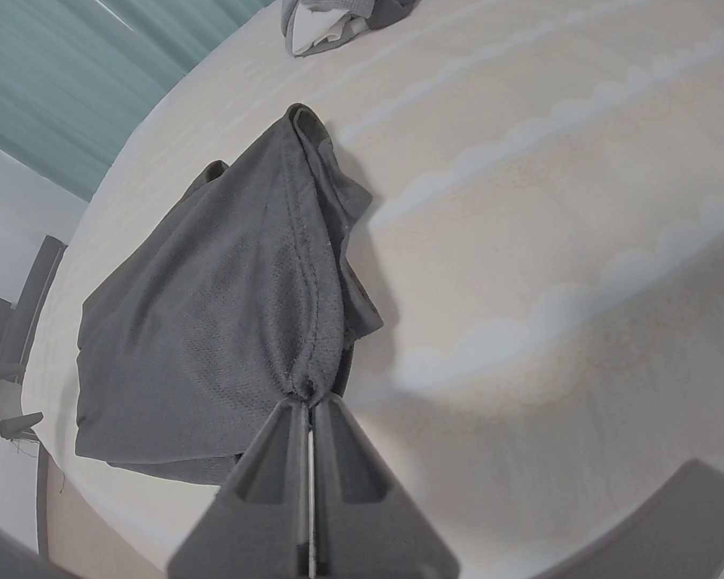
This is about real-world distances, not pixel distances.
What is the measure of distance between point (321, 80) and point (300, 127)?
0.349 ft

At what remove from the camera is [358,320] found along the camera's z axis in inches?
4.39

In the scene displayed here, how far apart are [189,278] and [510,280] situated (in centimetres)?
17.3

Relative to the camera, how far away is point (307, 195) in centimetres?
12.8

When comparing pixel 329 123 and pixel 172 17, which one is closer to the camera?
pixel 329 123

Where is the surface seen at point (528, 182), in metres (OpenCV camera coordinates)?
(0.073, -0.043, 0.107)

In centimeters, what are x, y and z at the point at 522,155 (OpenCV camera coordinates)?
(7.6, -5.7, 11.2)

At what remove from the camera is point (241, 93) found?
0.306 metres

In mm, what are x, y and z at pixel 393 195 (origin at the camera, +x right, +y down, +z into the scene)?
(17, -47, 136)

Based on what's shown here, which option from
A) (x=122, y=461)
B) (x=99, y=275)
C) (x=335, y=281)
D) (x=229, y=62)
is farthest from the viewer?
(x=229, y=62)

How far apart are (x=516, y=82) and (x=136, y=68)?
188.4 cm

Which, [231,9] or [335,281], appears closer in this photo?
[335,281]

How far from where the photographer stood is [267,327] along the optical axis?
11.2 cm

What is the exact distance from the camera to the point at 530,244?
10.1 cm

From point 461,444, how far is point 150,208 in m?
0.423

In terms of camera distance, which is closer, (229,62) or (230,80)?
(230,80)

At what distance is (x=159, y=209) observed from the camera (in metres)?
0.282

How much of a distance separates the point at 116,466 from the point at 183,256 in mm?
183

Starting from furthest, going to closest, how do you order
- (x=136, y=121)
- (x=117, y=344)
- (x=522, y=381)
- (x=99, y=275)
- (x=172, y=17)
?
(x=136, y=121)
(x=172, y=17)
(x=99, y=275)
(x=117, y=344)
(x=522, y=381)

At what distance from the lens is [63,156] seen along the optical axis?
115.1cm

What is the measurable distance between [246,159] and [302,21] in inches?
8.55

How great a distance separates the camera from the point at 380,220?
0.439ft

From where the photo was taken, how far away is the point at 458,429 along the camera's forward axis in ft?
0.298
